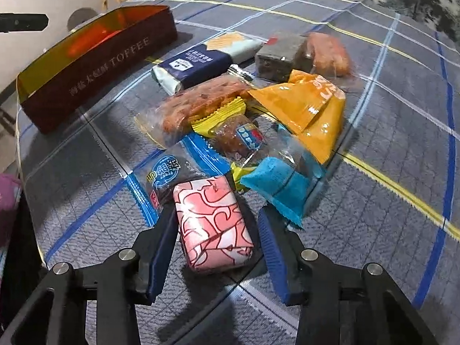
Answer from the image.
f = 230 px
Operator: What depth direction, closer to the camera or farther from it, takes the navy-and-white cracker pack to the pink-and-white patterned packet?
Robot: closer
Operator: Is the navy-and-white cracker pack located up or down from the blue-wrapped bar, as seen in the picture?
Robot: up
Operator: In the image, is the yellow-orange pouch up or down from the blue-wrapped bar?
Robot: up
